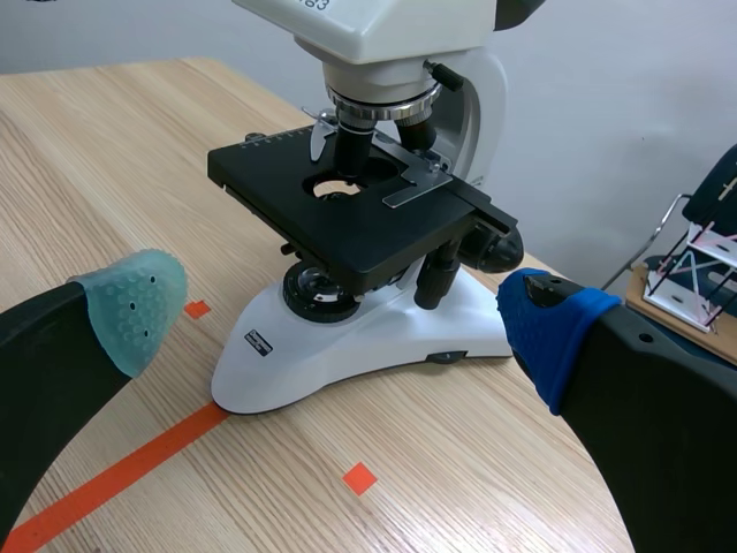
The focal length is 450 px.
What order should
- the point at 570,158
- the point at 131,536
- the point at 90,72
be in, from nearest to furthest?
the point at 131,536 < the point at 90,72 < the point at 570,158

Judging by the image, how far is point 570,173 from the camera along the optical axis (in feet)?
4.396

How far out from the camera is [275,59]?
1068 millimetres

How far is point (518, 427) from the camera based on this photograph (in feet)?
1.335

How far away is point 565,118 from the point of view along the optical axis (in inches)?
48.90

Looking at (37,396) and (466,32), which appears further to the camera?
(466,32)

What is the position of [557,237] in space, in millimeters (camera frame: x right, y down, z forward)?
(599, -119, 1478)

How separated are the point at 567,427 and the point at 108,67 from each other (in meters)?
0.876

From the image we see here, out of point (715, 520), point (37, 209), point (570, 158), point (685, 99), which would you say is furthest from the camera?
point (570, 158)

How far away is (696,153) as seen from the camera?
1213mm

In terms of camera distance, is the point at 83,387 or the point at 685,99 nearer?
the point at 83,387

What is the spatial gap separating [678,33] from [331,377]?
1.217 m

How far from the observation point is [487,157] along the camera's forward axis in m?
0.338

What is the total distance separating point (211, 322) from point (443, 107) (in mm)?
276

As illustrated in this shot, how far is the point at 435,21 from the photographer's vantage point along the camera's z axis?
20.4 centimetres

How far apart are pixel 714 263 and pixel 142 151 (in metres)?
1.189

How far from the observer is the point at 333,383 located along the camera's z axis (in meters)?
0.396

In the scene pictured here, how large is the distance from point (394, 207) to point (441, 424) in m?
0.211

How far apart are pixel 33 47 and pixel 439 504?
140.2 centimetres

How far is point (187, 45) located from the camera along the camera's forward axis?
1.049 m

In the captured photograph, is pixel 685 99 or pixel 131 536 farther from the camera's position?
pixel 685 99

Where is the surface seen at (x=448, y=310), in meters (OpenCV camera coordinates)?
(0.067, 0.033, 0.414)

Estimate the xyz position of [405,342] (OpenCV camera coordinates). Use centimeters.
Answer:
(2.6, 5.9, 39.0)
